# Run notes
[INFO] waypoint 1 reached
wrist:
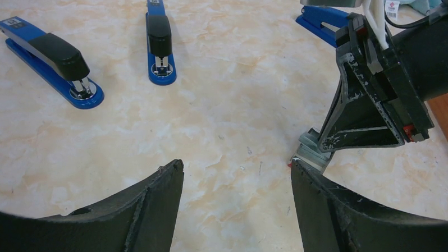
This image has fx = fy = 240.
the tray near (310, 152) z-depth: 30 centimeters
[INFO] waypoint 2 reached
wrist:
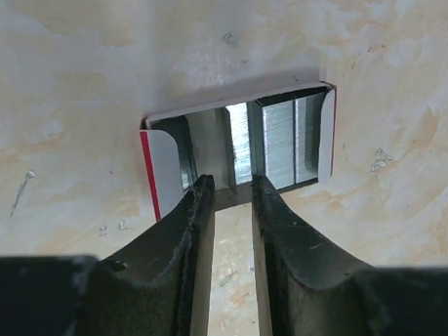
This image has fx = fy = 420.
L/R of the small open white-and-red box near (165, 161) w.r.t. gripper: left
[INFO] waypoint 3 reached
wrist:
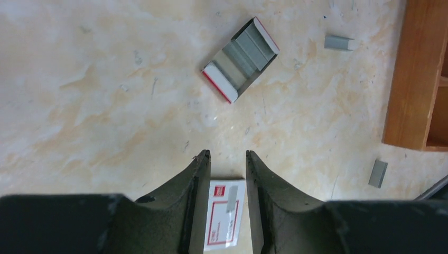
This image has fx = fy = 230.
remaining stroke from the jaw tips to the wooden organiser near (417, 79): 14 centimeters
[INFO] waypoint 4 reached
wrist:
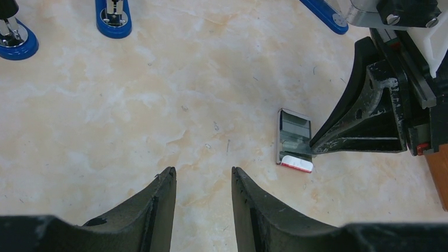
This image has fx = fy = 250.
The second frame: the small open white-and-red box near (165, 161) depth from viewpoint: 14 centimeters
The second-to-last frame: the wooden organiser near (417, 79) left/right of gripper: right
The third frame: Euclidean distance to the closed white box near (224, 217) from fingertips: 9 centimeters
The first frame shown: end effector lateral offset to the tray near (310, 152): right: 9 centimeters
